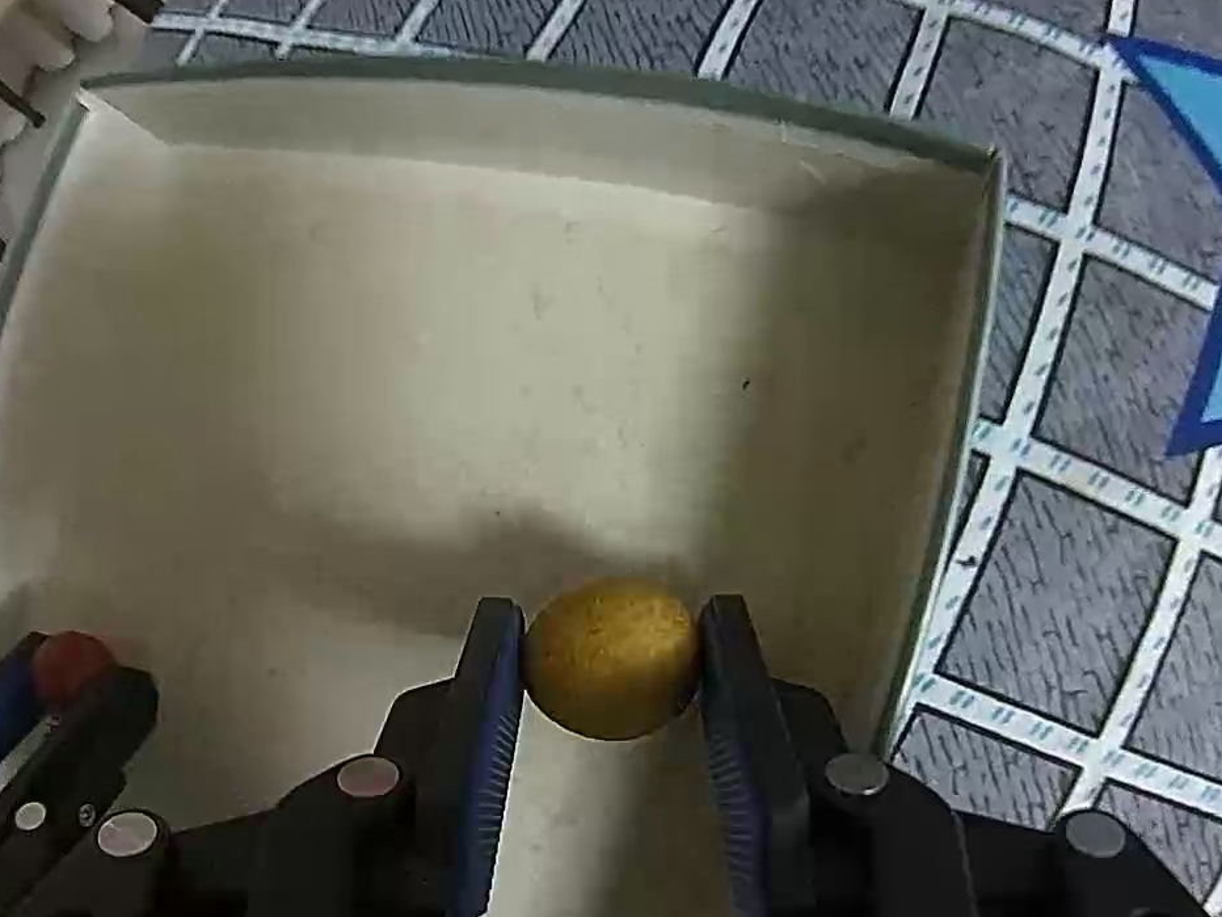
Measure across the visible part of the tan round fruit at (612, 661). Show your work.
Real span ≈ 2.4 cm
Edges: (612, 577), (612, 743)
Span in pixels = 743 − 577 = 166 px
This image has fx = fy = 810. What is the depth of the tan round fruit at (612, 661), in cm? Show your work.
Depth = focal length × real span ÷ span in pixels = 810 × 2.4 ÷ 166 = 11.7 cm
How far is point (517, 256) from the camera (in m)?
0.156
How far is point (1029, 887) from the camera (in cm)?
6.2
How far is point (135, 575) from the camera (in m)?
0.166
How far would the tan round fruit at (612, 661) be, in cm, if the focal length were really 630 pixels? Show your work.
Depth = focal length × real span ÷ span in pixels = 630 × 2.4 ÷ 166 = 9.1 cm
